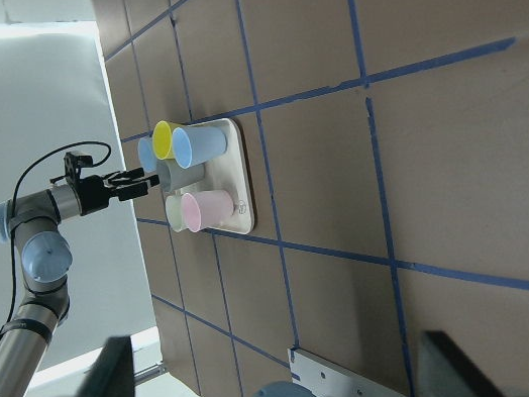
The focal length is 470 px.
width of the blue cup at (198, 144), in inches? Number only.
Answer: 2.7
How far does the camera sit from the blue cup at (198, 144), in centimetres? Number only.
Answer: 85.7
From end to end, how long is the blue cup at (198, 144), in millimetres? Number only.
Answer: 101
